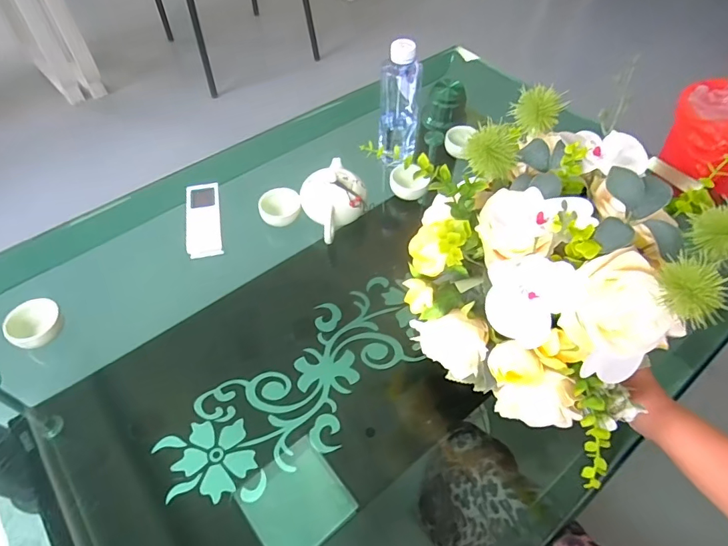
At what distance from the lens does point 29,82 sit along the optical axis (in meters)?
1.812

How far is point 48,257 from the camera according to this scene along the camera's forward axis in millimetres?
624

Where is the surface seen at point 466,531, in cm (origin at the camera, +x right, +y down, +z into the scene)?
(14.6, 36.9, 65.7)

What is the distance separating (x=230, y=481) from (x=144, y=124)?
158.6cm

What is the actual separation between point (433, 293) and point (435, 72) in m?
0.702

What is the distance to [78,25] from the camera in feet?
4.993

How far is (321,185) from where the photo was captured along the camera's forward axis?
63.0 centimetres

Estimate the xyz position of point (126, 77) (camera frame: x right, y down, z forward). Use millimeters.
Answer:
(-894, -738, 1737)

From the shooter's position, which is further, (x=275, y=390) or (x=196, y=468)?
(x=275, y=390)

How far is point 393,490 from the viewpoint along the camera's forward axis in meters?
0.901

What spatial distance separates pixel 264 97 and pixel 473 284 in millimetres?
1623

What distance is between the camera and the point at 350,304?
0.769m

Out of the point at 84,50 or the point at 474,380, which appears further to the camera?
the point at 84,50

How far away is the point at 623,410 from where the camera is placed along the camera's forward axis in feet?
1.313

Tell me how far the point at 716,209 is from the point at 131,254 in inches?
31.74

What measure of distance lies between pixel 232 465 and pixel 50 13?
159.1cm

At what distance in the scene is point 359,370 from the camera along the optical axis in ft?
2.285

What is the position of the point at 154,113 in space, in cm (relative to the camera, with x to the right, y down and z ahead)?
(-80.5, -61.2, 177.3)

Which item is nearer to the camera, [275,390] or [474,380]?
[474,380]

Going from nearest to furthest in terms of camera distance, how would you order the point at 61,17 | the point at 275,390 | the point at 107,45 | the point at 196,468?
the point at 196,468, the point at 275,390, the point at 61,17, the point at 107,45

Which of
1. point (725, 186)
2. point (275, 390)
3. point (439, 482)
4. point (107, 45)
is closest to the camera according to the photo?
point (275, 390)

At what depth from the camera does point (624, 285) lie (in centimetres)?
32.5

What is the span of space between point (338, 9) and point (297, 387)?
6.851 feet
